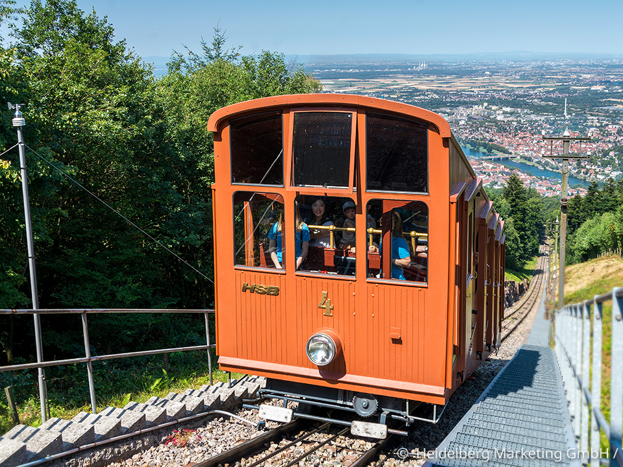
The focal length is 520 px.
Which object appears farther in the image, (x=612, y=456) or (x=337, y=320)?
(x=337, y=320)

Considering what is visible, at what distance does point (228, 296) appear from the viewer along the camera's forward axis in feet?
21.0

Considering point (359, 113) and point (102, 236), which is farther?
point (102, 236)

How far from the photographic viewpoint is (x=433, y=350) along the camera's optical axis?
5541mm

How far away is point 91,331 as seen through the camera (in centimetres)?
1529

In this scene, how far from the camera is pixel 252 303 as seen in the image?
6291 mm

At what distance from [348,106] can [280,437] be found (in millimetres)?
4043

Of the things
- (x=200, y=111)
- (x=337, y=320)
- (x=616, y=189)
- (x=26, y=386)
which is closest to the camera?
(x=337, y=320)

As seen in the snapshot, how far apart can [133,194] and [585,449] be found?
55.3ft

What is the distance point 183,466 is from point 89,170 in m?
13.4

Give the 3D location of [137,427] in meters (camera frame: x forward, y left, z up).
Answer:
(5.64, 1.87, -2.09)

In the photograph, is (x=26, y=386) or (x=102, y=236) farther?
(x=102, y=236)

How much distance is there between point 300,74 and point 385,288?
3084cm

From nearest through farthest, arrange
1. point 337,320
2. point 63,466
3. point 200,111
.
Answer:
point 63,466, point 337,320, point 200,111

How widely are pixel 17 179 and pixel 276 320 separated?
7.22 m

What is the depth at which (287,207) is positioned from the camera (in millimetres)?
5918

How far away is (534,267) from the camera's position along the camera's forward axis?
7806 centimetres

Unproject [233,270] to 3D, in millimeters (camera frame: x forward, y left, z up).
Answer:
(6348, 945, -449)

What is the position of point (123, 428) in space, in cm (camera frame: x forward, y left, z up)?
(547, 196, -204)

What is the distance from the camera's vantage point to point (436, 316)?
5490mm

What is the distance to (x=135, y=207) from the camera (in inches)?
715

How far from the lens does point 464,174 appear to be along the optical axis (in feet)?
21.3

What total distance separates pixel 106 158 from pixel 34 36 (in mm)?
7574
